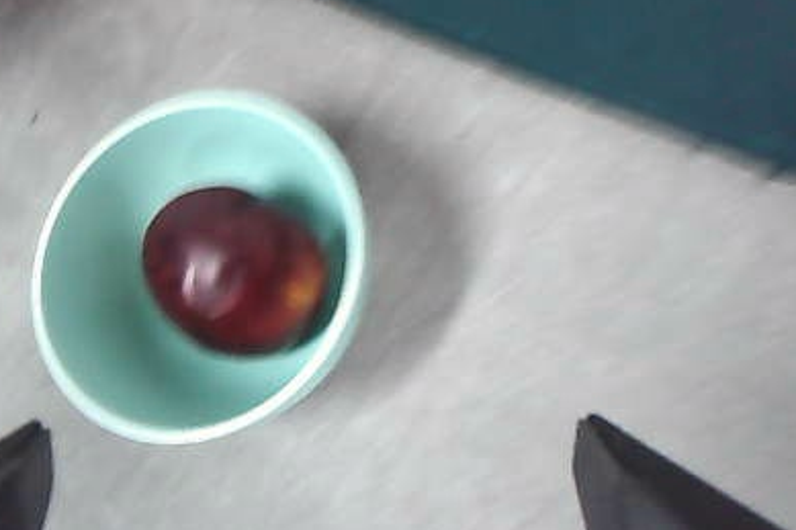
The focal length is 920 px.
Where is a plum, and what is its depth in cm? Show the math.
Position in the image: (236, 269)
Edge pixels: (147, 229), (314, 312)
Span in the image = √((314 − 147)² + (312 − 229)²) = 186 px
True span ≈ 6.4 cm
Distance = focal length × true span ÷ span in the image = 920 × 6.4 ÷ 186 = 31.7 cm
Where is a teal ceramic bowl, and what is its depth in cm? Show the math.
Position in the image: (121, 361)
Edge pixels: (198, 93), (198, 440)
Span in the image = 440 − 93 = 347 px
True span ≈ 12.2 cm
Distance = focal length × true span ÷ span in the image = 920 × 12.2 ÷ 347 = 32.3 cm
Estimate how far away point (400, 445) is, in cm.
32.0
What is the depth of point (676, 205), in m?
0.313
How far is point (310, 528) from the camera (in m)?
0.321
